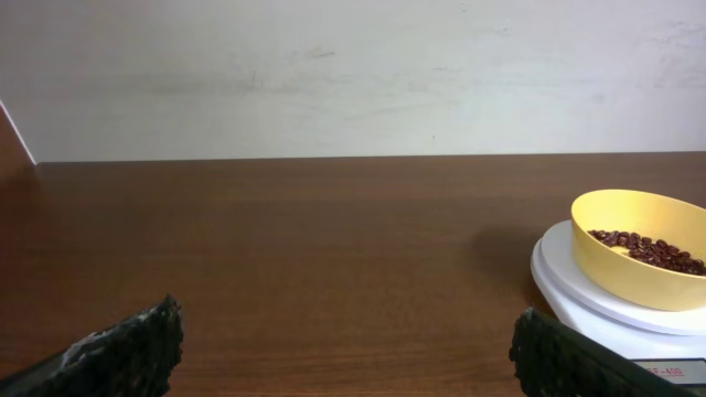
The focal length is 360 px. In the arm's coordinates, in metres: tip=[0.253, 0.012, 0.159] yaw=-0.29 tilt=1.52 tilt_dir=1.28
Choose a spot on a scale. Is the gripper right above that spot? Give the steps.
Scale: at (653, 335)
Spot straight below the gripper: below the image
Gap right in the image ≈ 0.218 m
Gap up in the image ≈ 0.113 m
Image right, in the arm's axes = (cos(yaw), sin(yaw)) = (cos(-0.29), sin(-0.29)) = (0.958, -0.286)
Image up, in the arm's axes = (-sin(yaw), cos(yaw)) = (0.286, 0.958)
Move = gap right · image right + gap up · image up = 0.218 · (0.958, -0.286) + 0.113 · (0.286, 0.958) = (0.241, 0.046) m
Target = tip + move = (0.253, 0.012) + (0.241, 0.046) = (0.494, 0.058) m
Length of the move = √(0.241² + 0.046²) = 0.245 m
Lined up (within 0.02 m)? 0.245 ≥ 0.02, so no
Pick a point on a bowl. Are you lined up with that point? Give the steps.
Bowl: at (648, 214)
Spot straight below the gripper: below the image
Gap right in the image ≈ 0.265 m
Gap up in the image ≈ 0.210 m
Image right, in the arm's axes = (cos(yaw), sin(yaw)) = (cos(-0.29), sin(-0.29)) = (0.958, -0.286)
Image up, in the arm's axes = (-sin(yaw), cos(yaw)) = (0.286, 0.958)
Move = gap right · image right + gap up · image up = 0.265 · (0.958, -0.286) + 0.210 · (0.286, 0.958) = (0.314, 0.125) m
Target = tip + move = (0.253, 0.012) + (0.314, 0.125) = (0.567, 0.137) m
Length of the move = √(0.314² + 0.125²) = 0.338 m
Lined up (within 0.02 m)? 0.338 ≥ 0.02, so no
